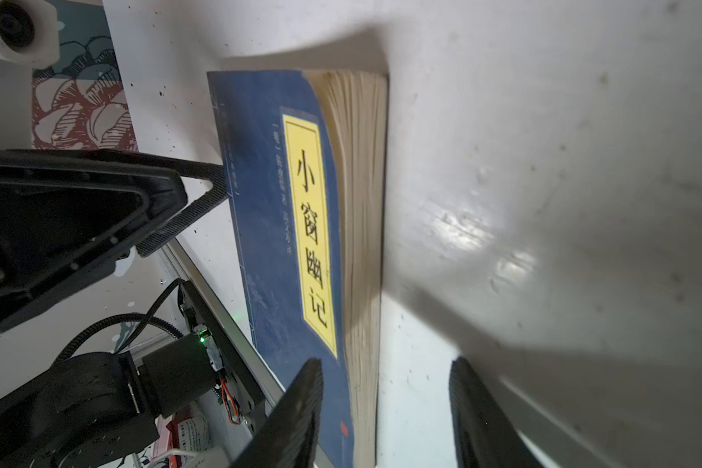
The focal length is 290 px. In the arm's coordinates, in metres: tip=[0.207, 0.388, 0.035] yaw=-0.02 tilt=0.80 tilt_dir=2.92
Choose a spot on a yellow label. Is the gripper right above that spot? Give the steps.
Yellow label: at (307, 173)
Going straight down, the gripper lands at: (420, 338)
Error right in the image ≈ -0.033 m
Error up in the image ≈ 0.057 m
Image right, in the arm's axes = (cos(yaw), sin(yaw)) = (cos(-0.02), sin(-0.02)) = (1.000, -0.020)
Image up, in the arm's axes = (-sin(yaw), cos(yaw)) = (0.020, 1.000)
Move = error right · image right + error up · image up = -0.033 · (1.000, -0.020) + 0.057 · (0.020, 1.000) = (-0.032, 0.058) m
New position = tip + move = (0.207, 0.388) + (-0.032, 0.058) = (0.175, 0.446) m
Distance to move = √((-0.032)² + 0.058²) = 0.066 m
Lined up (within 0.02 m)? 0.066 ≥ 0.02, so no
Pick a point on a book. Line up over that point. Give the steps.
Book: at (301, 123)
Going straight down, the gripper lands at: (420, 338)
Error right in the image ≈ -0.032 m
Error up in the image ≈ 0.072 m
Image right, in the arm's axes = (cos(yaw), sin(yaw)) = (cos(-0.02), sin(-0.02)) = (1.000, -0.020)
Image up, in the arm's axes = (-sin(yaw), cos(yaw)) = (0.020, 1.000)
Move = error right · image right + error up · image up = -0.032 · (1.000, -0.020) + 0.072 · (0.020, 1.000) = (-0.031, 0.073) m
New position = tip + move = (0.207, 0.388) + (-0.031, 0.073) = (0.176, 0.461) m
Distance to move = √((-0.031)² + 0.073²) = 0.079 m
Already lined up (within 0.02 m)? 0.079 ≥ 0.02, so no
